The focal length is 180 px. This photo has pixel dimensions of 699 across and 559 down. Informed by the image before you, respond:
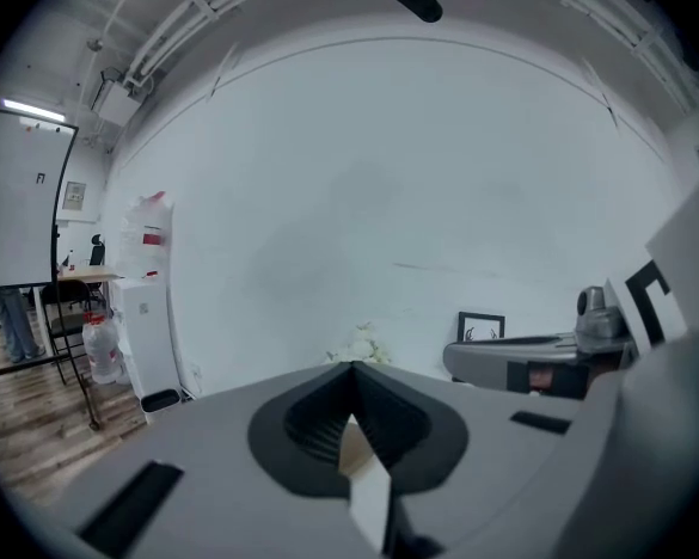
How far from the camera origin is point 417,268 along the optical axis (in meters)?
0.50

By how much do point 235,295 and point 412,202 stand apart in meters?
0.74

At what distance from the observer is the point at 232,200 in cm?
64.6

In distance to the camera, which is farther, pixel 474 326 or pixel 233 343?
pixel 233 343

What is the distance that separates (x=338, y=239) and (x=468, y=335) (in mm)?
482

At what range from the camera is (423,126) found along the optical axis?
1.493 ft

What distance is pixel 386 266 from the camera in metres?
0.52

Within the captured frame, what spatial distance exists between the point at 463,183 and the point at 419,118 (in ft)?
0.88

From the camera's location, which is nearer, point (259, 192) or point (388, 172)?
point (388, 172)

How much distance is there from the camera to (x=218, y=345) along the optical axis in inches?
28.61

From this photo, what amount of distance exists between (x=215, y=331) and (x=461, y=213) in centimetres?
108.8

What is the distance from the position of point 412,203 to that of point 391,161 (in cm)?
15.4

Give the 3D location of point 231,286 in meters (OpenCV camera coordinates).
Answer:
(-0.492, 0.029, 0.672)

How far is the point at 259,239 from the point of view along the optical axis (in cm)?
62.1

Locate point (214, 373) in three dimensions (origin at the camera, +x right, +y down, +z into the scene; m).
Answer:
(-0.710, 0.497, 0.758)

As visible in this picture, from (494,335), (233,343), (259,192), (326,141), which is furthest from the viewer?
(233,343)

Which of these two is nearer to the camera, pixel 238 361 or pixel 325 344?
pixel 325 344

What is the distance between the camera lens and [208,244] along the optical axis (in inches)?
27.39

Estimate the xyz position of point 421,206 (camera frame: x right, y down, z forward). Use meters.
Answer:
(0.210, -0.215, 0.484)

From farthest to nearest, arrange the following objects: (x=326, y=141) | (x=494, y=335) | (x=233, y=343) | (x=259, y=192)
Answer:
(x=233, y=343), (x=259, y=192), (x=326, y=141), (x=494, y=335)

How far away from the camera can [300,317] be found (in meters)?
0.60

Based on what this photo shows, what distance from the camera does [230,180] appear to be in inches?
25.45

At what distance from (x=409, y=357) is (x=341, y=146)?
0.73 m
